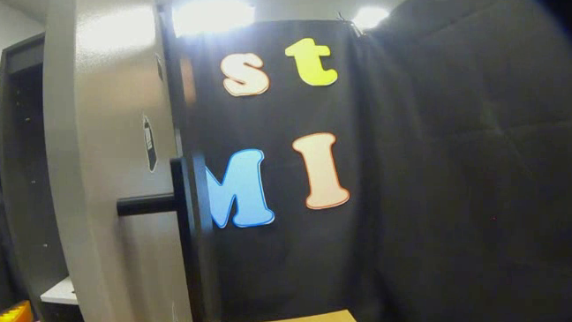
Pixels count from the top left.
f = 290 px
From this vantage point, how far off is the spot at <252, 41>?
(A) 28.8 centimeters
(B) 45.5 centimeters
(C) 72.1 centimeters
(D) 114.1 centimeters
(D)
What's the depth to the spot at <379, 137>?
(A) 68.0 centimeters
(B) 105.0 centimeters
(B)
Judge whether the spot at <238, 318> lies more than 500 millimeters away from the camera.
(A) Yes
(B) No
(A)
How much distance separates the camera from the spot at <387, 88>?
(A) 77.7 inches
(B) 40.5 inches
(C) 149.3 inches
(B)
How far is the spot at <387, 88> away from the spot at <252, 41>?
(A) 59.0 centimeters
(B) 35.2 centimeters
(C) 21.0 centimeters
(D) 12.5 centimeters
(A)
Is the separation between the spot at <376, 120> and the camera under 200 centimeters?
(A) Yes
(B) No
(A)
